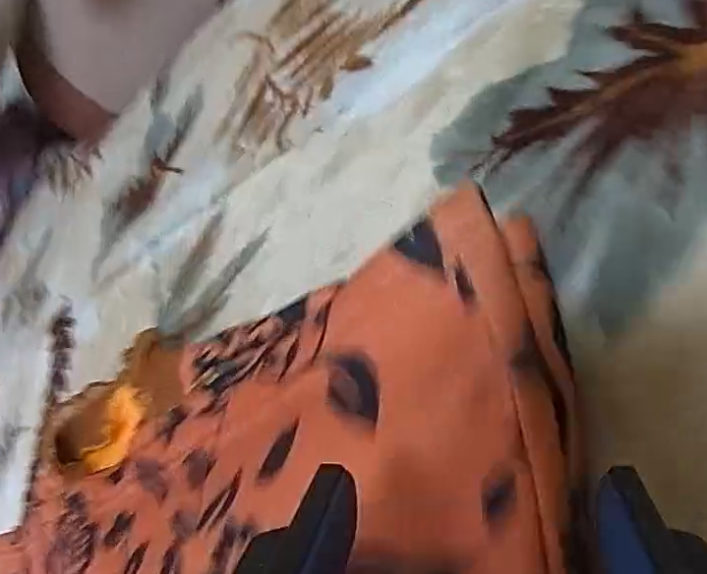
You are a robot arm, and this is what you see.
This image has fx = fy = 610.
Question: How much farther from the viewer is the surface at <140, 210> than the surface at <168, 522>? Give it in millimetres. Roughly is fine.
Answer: 197 millimeters

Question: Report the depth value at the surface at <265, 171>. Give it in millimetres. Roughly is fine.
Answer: 310 millimeters

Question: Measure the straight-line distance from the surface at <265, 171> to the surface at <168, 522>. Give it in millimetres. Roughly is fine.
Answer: 178 millimeters

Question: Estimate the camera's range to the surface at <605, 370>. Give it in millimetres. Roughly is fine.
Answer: 148 millimeters

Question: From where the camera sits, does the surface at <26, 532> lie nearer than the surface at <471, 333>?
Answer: nope

